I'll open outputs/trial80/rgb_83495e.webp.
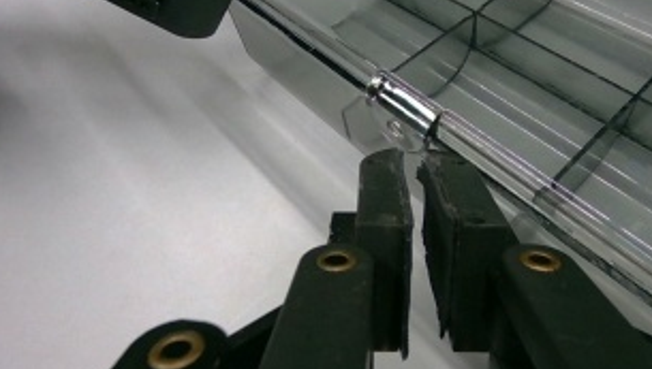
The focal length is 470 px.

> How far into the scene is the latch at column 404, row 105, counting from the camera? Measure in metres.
0.094 meters
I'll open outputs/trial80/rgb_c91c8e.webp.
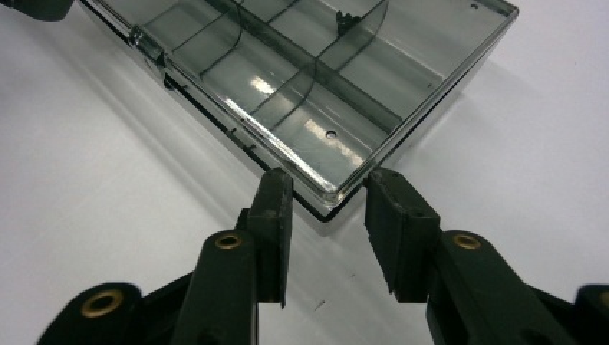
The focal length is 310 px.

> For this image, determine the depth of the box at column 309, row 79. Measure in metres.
0.164 meters
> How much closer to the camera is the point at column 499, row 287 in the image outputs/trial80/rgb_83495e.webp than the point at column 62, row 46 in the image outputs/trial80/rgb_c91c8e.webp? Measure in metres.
0.137 meters
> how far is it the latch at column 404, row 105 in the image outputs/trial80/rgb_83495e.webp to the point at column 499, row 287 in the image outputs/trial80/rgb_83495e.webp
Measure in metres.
0.043 meters
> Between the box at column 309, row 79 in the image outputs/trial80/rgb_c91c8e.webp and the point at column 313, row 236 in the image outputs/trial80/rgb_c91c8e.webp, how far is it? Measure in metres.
0.080 meters
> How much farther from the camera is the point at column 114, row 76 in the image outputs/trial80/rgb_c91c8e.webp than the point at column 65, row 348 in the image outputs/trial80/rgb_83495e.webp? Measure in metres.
0.044 meters
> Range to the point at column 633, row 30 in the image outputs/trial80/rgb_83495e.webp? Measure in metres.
0.168 meters
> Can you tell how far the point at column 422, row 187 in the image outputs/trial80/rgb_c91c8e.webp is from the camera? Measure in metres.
0.154 meters
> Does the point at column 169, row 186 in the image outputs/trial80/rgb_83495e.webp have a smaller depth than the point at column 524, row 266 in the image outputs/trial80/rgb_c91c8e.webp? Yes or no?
no
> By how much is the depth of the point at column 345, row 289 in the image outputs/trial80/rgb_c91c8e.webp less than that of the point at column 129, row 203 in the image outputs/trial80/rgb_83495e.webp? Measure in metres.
0.032 meters
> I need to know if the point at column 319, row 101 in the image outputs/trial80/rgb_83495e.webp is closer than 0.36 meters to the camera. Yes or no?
yes
